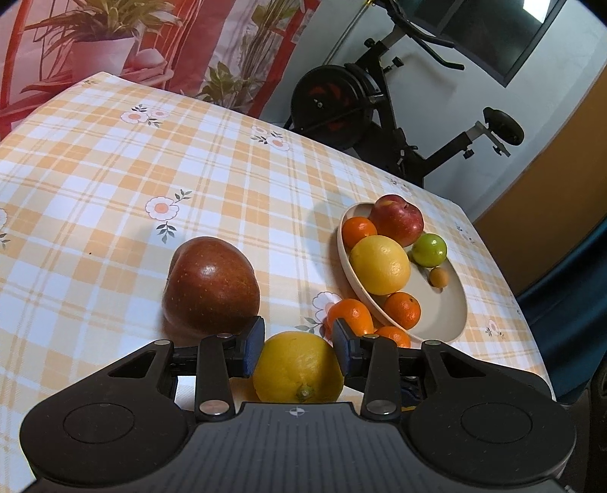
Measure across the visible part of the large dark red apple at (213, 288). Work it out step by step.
Physical span ≈ 5.5 cm
Edge pixels: (167, 276), (260, 300)
Span in pixels = √((260 − 167)² + (300 − 276)²) = 96 px
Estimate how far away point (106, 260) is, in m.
0.17
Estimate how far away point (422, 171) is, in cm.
113.8
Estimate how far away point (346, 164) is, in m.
0.46
